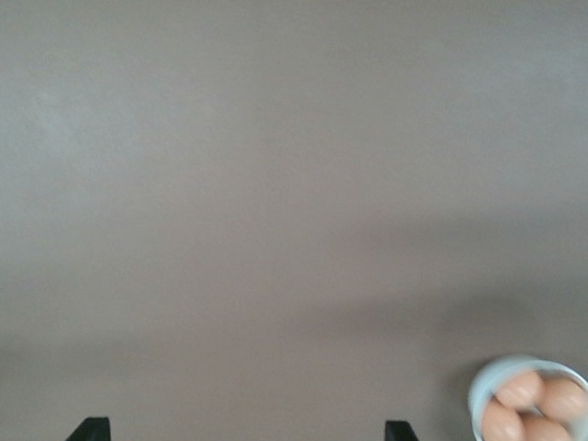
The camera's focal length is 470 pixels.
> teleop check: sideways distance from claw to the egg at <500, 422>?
Right 22 cm.
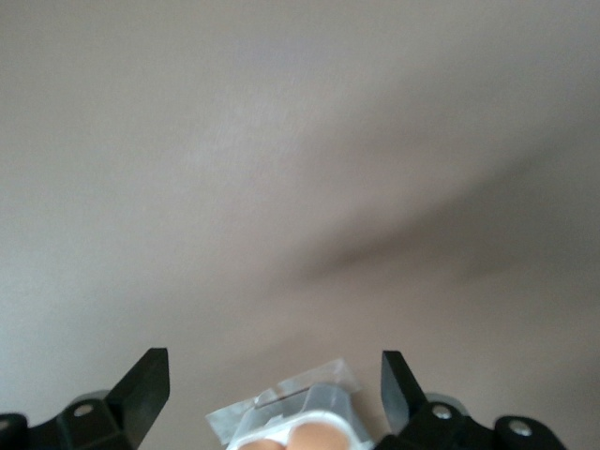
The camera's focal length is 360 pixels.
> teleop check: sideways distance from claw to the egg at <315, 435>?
Right 2 cm.
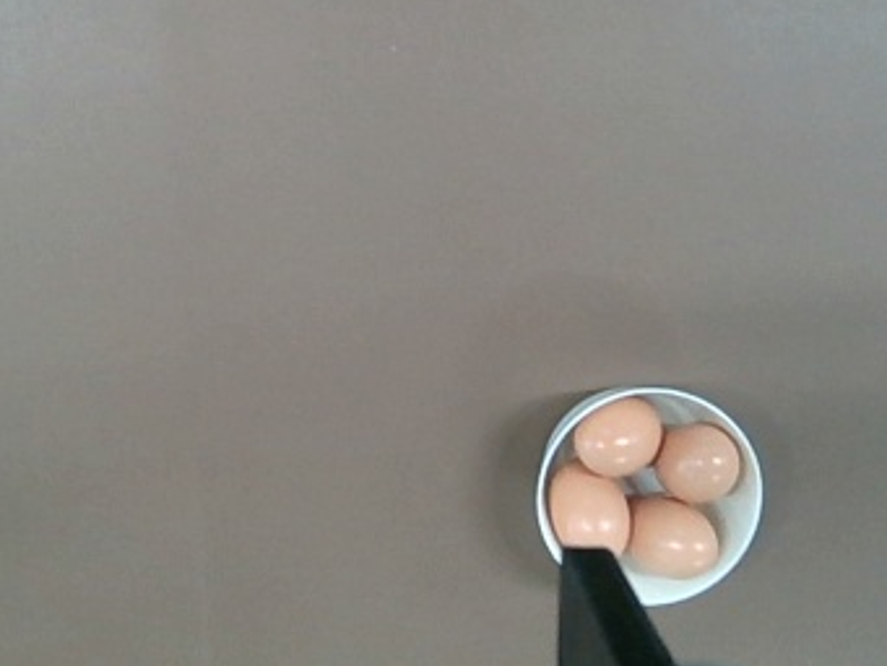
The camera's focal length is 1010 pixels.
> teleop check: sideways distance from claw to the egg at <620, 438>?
Right 16 cm.
